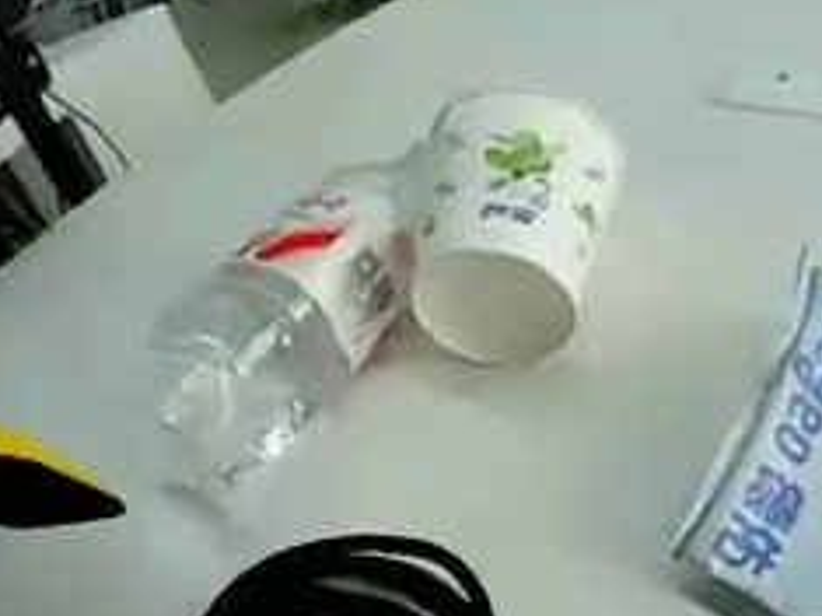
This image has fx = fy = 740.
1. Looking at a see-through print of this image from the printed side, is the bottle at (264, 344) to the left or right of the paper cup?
left
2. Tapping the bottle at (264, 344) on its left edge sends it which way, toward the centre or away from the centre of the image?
toward the centre
